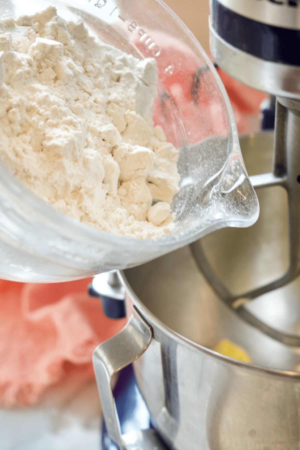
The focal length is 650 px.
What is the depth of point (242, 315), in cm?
66.2
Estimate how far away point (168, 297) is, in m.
0.635
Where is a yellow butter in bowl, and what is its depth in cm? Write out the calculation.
Pixel: (232, 350)
Opposite edges: (217, 344), (251, 361)
Size in pixels = sqrt((251 - 217)^2 + (361 - 344)^2) = 38 px
Actual size: about 3.7 cm
Depth = focal length * actual size / size in pixels = 650 * 3.7 / 38 = 63.3 cm
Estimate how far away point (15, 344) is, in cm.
63.4
